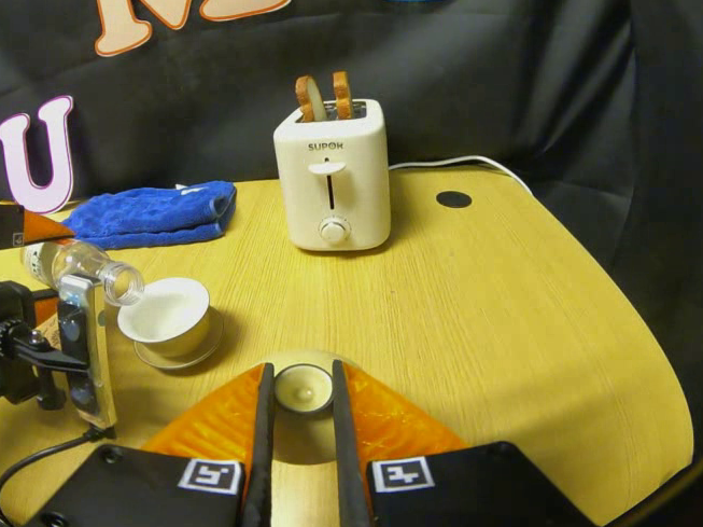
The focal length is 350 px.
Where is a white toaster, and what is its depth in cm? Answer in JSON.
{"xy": [331, 150], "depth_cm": 34.1}
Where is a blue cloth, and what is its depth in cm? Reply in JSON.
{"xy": [139, 217], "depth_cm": 52.4}
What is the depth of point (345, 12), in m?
0.46
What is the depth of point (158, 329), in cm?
27.3
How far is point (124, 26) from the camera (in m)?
0.48
